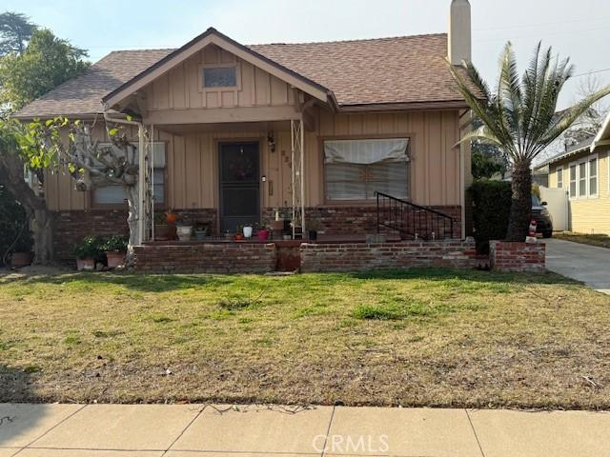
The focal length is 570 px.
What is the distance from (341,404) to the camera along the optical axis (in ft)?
13.9

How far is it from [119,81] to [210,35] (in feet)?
16.7

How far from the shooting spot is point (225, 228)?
1303 centimetres

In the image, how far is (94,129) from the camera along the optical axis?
13406 mm

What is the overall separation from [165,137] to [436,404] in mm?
10408

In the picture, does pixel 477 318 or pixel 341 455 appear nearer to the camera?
pixel 341 455

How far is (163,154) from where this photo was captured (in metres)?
13.1

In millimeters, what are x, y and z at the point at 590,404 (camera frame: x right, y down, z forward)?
(2035, 1254, 4090)

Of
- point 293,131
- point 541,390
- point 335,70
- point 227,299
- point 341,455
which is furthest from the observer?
point 335,70

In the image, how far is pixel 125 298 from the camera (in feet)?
27.4

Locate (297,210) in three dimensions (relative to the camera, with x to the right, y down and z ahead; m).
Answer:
(-0.15, -0.38, 12.35)

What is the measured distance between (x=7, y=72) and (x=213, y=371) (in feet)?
56.1

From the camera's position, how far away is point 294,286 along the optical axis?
9.02 metres

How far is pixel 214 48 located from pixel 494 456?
9593mm

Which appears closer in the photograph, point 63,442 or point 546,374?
point 63,442

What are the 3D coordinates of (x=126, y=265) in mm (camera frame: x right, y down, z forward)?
(-3650, 750, 11719)

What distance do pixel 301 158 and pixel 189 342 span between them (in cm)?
597

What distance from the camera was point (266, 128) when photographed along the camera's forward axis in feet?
40.6

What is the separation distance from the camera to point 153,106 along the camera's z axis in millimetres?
11227

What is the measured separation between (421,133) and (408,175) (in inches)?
37.1

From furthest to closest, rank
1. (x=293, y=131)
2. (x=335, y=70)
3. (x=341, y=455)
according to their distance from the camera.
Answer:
1. (x=335, y=70)
2. (x=293, y=131)
3. (x=341, y=455)

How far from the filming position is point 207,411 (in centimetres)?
419

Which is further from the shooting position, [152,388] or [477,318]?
[477,318]
